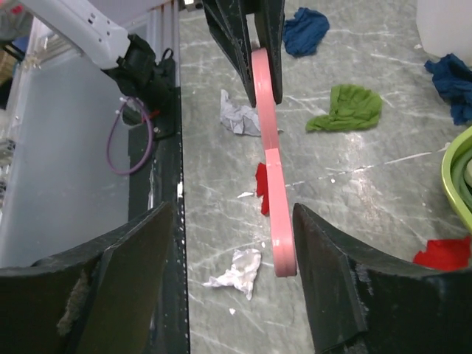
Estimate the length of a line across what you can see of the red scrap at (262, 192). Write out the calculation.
Real size ~ 8.5 cm
Opposite edges: (261, 163), (263, 214)
Apparent size = sqrt((263 - 261)**2 + (214 - 163)**2) = 51 px
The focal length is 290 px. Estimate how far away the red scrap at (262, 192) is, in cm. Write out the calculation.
Distance from the camera = focal length * real size / apparent size = 290 * 8.5 / 51 = 48.3 cm
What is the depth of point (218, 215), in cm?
48.6
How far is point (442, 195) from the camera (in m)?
0.38
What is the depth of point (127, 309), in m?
0.09
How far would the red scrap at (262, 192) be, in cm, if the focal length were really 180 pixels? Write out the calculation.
Distance from the camera = focal length * real size / apparent size = 180 * 8.5 / 51 = 30.0 cm
